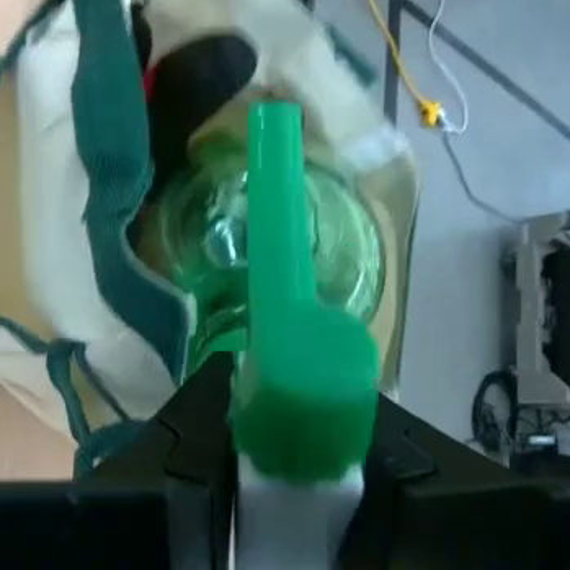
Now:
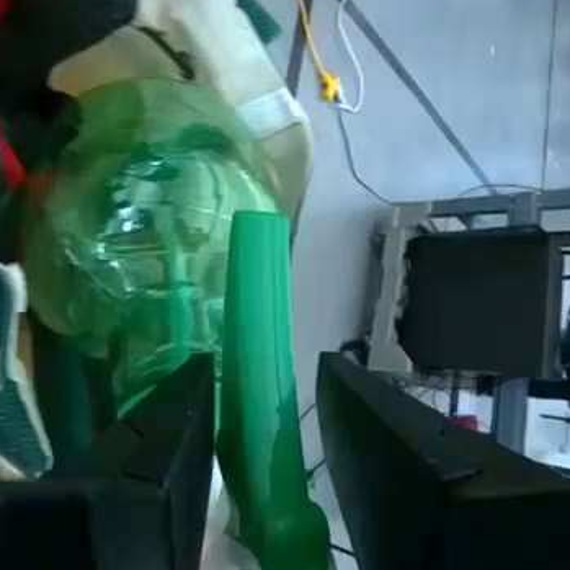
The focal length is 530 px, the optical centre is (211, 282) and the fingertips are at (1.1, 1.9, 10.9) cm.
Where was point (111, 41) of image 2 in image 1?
[232, 106]
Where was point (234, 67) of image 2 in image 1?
[336, 112]
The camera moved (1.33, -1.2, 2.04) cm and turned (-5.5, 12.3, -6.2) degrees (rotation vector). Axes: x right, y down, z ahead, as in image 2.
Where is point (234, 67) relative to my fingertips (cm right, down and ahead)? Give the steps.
In image 1: (336, 112)
Lens distortion: small
With the camera's turn undone = (336, 112) rotated by (5.5, -12.3, 6.2) degrees = (243, 69)
Disparity in x = 243 - 234 = 9 px, too small to triangulate
Estimated depth ≈ 17.8 cm
Right of the camera = (x - centre x) · depth / focal length = (234 - 211) · 17.8 / 530 = 0.8 cm
Down from the camera = (y - centre y) · depth / focal length = (67 - 282) · 17.8 / 530 = -7.2 cm
From the fingertips = (right, down, depth) - fingertips = (0.8, -7.2, 17.8) - (1.1, 1.9, 10.9) = (-0.3, -9.1, 6.9) cm
Would the fingertips close on that exact spot? no
